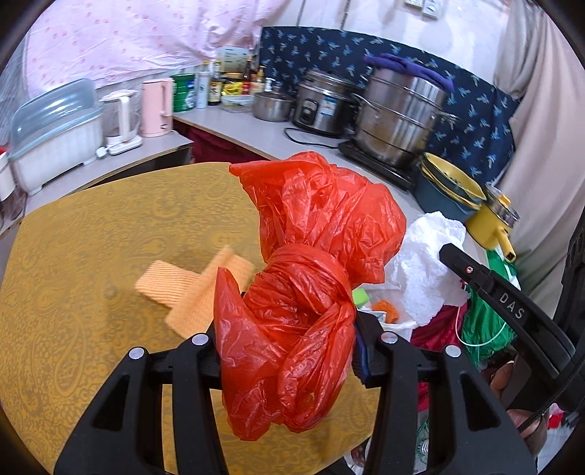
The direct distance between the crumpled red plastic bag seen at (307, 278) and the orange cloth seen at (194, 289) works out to 22.4 cm.
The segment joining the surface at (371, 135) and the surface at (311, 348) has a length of 70.4 cm.
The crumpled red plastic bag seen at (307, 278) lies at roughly 8.5 cm from the camera.
